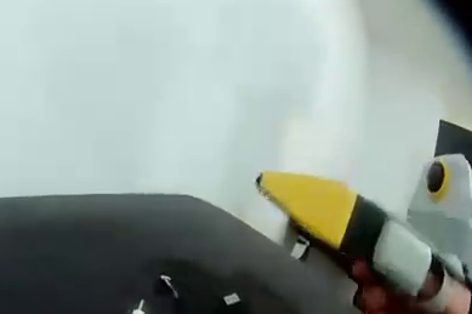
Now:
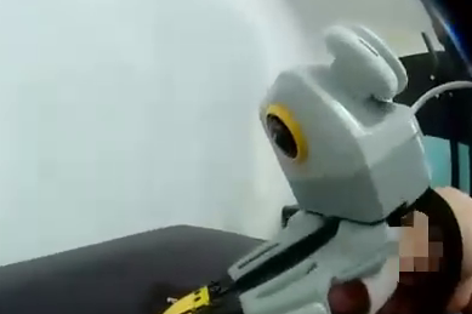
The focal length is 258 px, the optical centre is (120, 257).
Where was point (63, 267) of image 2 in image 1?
[75, 213]
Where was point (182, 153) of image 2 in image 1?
[217, 129]
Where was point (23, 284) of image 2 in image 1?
[32, 223]
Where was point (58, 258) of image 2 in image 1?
[71, 202]
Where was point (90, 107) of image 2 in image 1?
[142, 60]
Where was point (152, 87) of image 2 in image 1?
[208, 58]
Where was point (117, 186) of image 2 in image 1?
[146, 143]
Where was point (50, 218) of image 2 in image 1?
[71, 160]
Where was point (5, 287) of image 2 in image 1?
[13, 224]
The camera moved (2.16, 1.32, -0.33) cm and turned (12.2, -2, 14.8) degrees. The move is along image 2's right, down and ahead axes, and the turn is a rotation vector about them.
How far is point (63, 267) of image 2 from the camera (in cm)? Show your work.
Match in image 1: (75, 213)
Lens distortion: small
With the camera's turn undone = (75, 213) rotated by (-12.2, 2, -14.8) degrees = (82, 279)
Disparity in x = 82 - 63 = 19 px
Pixels from centre = 82 - 120 = -38 px
Depth = (focal length × move right - pixels from centre × move ahead) / disparity = (258 × 2.16 - (-38) × (-0.33)) / 19 = (557.28 - 12.54) / 19 = 544.74 / 19 = 28.7 cm
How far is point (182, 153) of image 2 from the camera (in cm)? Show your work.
Match in image 1: (217, 129)
Lens distortion: too large to triangulate
Depth by eye ≈ 46.2 cm
